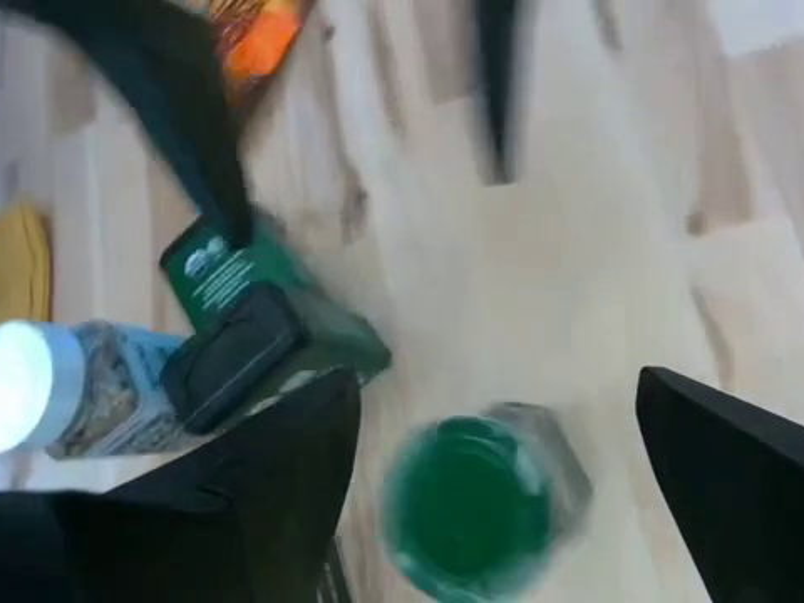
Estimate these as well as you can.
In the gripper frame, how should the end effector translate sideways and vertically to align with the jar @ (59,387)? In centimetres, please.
left: 13.9cm and down: 3.2cm
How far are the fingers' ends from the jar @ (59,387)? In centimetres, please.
around 15.6cm
